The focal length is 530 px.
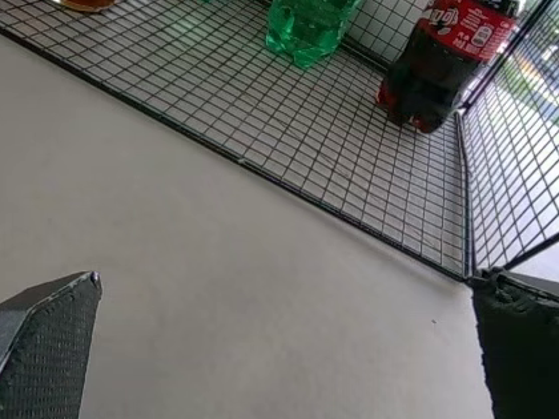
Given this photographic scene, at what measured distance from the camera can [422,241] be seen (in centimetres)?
29.7

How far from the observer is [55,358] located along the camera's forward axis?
0.250 feet

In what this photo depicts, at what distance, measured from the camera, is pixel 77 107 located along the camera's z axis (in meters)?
0.244

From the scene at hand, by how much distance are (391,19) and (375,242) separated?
275mm

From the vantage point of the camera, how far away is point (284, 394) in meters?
0.178

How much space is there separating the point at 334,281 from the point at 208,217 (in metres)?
0.063

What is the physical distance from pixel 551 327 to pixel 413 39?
0.353 meters

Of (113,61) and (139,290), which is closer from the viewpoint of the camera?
(139,290)

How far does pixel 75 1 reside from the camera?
0.311m

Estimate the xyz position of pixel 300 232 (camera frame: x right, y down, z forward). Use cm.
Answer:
(1.0, 1.1, 25.0)

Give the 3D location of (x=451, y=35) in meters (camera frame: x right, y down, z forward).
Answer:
(0.119, -0.121, 0.382)

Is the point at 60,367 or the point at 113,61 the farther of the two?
the point at 113,61

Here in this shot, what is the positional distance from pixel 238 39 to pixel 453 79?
0.160 m

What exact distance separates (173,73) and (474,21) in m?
0.210

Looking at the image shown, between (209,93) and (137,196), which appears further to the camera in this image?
(209,93)

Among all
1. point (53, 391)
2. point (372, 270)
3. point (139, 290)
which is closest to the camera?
point (53, 391)

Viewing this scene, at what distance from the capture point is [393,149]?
1.243 feet

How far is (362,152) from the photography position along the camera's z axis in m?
0.351

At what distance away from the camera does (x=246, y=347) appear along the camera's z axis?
7.30 inches

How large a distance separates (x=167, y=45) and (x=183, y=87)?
0.051m

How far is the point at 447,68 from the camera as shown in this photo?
15.49 inches

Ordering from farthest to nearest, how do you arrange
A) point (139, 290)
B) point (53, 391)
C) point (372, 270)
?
1. point (372, 270)
2. point (139, 290)
3. point (53, 391)

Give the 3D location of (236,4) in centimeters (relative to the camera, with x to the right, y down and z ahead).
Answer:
(-3.7, -17.2, 44.9)
